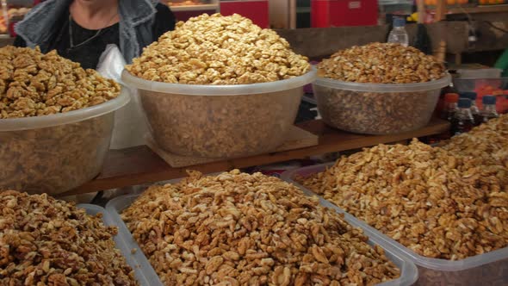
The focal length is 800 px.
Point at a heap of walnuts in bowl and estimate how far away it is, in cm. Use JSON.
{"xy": [219, 53], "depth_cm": 193.7}
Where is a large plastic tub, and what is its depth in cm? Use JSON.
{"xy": [219, 115], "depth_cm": 188.3}
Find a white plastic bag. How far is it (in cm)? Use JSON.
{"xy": [128, 113], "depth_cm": 211.8}
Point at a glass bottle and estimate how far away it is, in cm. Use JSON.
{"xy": [462, 118], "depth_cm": 239.7}
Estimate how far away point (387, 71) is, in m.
2.181
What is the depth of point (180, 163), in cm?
196.4
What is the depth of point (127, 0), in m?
2.772
